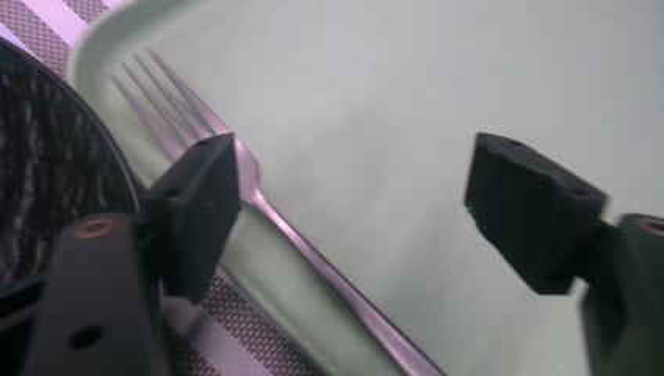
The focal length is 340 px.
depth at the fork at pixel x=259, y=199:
133 millimeters
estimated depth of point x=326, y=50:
158 millimeters
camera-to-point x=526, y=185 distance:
82 millimeters
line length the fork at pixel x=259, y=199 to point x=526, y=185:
91 millimeters
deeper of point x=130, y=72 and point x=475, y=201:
point x=130, y=72
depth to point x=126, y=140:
128 millimeters
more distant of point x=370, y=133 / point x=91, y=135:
point x=370, y=133
